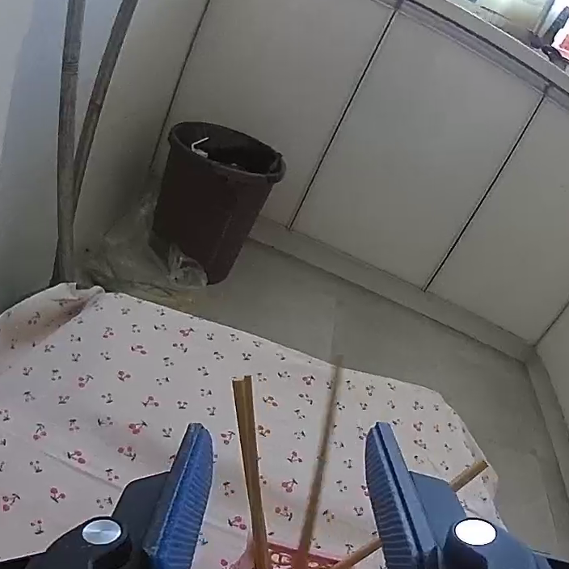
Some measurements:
### Tell me the distance from the camera to the cherry-print cloth. Tell me briefly.
Approximately 44.1 cm.

### Any idea how wide the brown waste bin is? Tell me briefly.
Approximately 21.4 cm.

### Find the depth of the brown waste bin. Answer in a sentence.
It's 91.5 cm away.

